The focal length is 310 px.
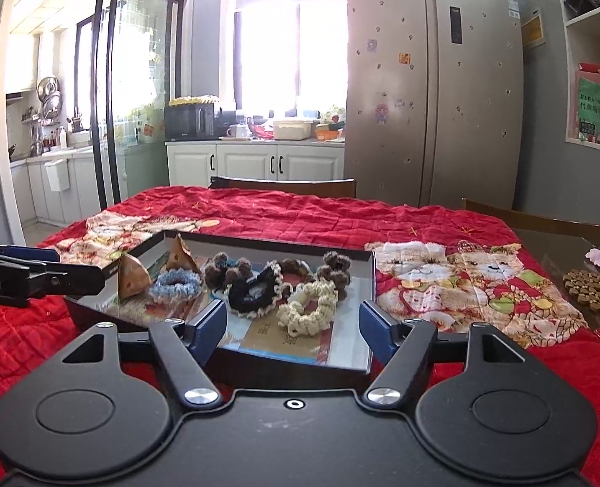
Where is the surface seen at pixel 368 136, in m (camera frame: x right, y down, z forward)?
(0.333, -0.511, 1.418)

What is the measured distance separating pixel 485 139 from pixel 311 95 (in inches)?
53.77

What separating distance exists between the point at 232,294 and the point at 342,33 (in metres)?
2.274

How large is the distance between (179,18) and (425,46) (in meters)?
2.044

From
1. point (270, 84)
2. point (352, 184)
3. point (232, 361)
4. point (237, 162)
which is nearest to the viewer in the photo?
point (232, 361)

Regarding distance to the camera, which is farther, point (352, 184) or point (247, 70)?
point (247, 70)

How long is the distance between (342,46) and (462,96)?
3.767ft

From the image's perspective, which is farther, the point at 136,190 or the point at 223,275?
the point at 136,190

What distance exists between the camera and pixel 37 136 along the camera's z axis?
264.7 cm

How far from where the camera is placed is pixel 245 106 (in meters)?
2.331

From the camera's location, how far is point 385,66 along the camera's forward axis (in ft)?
4.144

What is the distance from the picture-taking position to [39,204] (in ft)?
8.637

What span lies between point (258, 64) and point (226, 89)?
0.328 meters

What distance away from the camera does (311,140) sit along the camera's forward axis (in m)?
1.955

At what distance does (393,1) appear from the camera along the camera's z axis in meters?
1.111

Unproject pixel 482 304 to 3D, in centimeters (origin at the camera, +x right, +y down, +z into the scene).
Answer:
(23.1, 8.0, 34.3)

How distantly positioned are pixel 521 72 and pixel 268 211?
1455mm

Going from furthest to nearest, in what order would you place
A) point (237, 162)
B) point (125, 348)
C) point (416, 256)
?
point (237, 162)
point (416, 256)
point (125, 348)

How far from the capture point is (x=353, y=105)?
1.378 metres

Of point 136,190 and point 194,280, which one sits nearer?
point 194,280

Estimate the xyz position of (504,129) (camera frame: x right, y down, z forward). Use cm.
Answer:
(100.6, -54.4, 120.9)

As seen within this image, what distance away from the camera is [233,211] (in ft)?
2.149

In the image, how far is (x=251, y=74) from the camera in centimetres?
223.5
